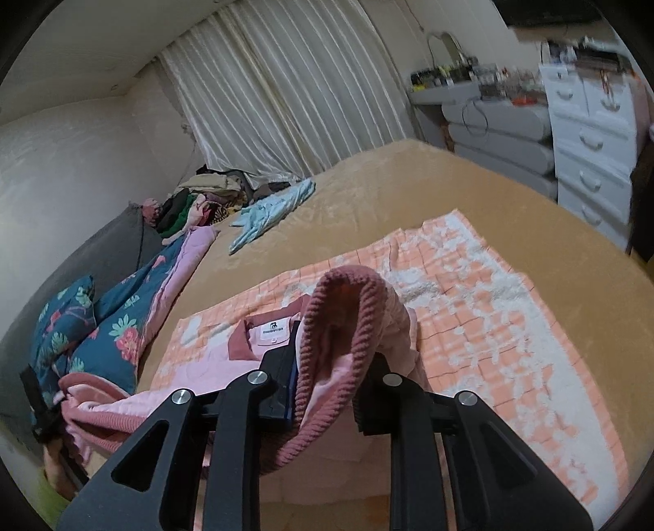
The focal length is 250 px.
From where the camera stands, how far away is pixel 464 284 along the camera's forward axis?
39.7 cm

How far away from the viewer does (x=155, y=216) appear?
1860 mm

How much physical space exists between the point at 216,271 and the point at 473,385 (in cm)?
104.0

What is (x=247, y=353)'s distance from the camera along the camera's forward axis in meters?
0.49

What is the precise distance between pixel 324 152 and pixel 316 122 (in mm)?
351

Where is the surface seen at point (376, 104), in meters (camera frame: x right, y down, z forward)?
(0.526, -1.686, 2.149)

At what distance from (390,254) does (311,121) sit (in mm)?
2277

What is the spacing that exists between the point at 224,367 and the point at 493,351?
466mm

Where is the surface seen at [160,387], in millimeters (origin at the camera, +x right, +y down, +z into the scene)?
(-497, 361, 573)

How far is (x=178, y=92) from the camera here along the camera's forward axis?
1.90 metres

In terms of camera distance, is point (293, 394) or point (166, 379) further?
point (166, 379)

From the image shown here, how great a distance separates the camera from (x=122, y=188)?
1.83 metres

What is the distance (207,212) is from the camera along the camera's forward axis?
1.94 meters

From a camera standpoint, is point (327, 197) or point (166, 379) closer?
point (166, 379)

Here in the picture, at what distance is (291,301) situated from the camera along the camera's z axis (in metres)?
0.61

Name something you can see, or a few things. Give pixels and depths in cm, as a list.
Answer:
- blanket [491,327]: 31.4 cm

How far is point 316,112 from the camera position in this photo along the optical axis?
2.20 meters

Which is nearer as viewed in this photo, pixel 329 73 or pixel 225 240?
pixel 225 240
